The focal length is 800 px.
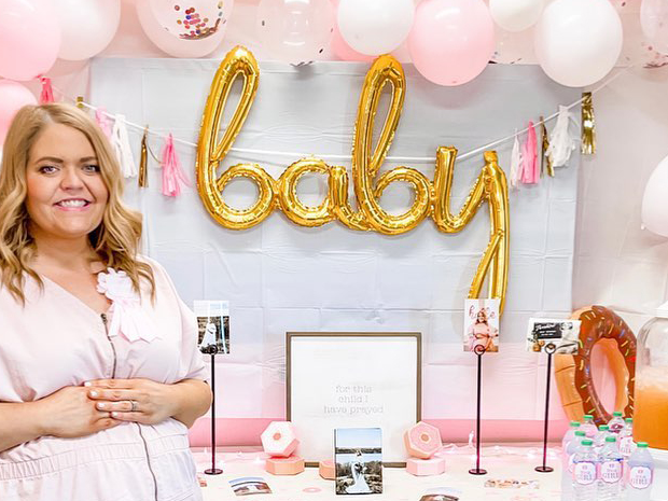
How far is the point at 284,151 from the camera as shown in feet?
9.01

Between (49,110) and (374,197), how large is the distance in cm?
127

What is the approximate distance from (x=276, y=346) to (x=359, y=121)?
0.82 m

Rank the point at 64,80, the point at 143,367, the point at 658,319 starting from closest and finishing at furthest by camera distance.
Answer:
the point at 143,367 → the point at 658,319 → the point at 64,80

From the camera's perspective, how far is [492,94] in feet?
9.06

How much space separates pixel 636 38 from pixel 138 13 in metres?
1.73

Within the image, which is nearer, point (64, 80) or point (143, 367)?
point (143, 367)

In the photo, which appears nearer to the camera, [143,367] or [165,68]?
[143,367]

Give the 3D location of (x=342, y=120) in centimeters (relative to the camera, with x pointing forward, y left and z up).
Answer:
(275, -3, 45)

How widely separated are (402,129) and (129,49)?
0.98 meters

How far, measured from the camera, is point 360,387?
8.83 ft

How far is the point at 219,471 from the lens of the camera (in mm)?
2549

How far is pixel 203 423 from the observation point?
279 centimetres

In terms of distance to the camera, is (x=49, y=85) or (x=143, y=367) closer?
(x=143, y=367)

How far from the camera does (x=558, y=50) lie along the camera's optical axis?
2473 millimetres

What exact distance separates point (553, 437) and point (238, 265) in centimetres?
130

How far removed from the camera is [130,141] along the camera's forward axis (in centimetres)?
268

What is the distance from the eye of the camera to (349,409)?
2.68 meters

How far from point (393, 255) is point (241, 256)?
524mm

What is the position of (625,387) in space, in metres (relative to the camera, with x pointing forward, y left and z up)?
(2.82, -1.02, -0.48)

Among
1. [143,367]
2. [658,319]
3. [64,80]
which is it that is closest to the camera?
[143,367]

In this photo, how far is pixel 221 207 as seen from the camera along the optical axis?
8.86 ft

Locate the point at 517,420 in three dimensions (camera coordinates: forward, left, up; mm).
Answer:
(2883, -659, -611)
